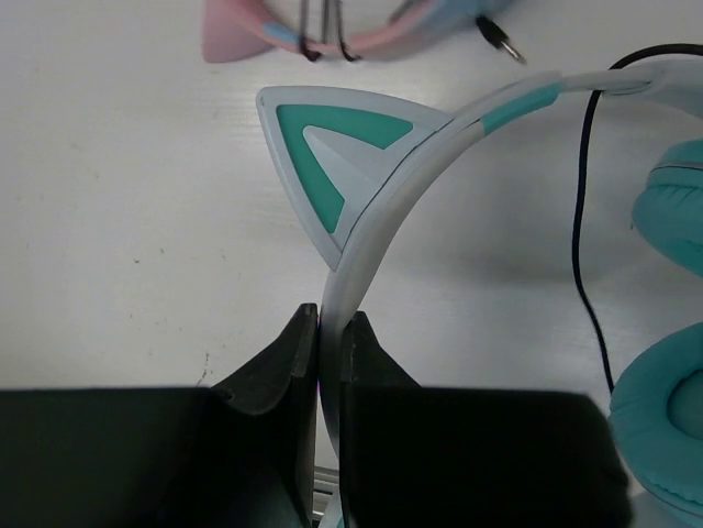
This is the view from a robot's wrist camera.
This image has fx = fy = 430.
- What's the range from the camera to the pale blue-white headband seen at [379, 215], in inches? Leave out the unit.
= 5
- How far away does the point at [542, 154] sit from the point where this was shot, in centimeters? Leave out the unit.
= 25
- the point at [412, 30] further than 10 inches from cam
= no
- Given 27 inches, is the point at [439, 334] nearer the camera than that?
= yes
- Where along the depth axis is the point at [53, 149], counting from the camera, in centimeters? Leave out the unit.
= 32
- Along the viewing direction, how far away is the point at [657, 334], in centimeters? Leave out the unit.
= 26
